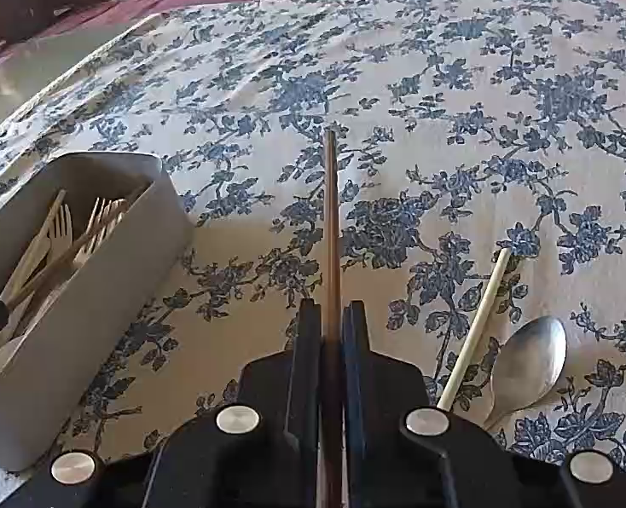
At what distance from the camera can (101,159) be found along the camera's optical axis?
1.133 ft

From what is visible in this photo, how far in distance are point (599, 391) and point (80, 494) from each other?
207 millimetres

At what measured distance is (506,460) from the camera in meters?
0.072

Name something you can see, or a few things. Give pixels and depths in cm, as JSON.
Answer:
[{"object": "tray", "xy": [95, 297], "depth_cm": 26.2}, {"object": "metal spoon", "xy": [530, 364], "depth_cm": 21.5}, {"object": "pale chopstick", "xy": [470, 338], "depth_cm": 23.2}]

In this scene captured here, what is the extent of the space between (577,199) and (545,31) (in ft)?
0.866

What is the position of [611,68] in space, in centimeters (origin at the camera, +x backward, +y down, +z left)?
(-38.0, -15.3, -25.8)

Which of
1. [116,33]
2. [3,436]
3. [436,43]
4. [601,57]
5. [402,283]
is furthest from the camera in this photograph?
[116,33]

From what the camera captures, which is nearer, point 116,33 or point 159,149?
point 159,149

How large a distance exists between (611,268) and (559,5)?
0.403 m

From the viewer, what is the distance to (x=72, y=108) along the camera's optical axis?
570mm

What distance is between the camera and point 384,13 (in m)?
0.572

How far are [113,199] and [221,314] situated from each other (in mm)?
138

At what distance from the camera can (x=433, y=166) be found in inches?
13.28

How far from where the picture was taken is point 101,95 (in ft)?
1.847

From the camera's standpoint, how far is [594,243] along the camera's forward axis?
0.257 meters

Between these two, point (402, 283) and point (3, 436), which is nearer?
point (3, 436)

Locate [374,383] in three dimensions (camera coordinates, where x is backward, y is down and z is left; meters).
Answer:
(-0.094, 0.024, -0.011)

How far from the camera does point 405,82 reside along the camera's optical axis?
0.428m
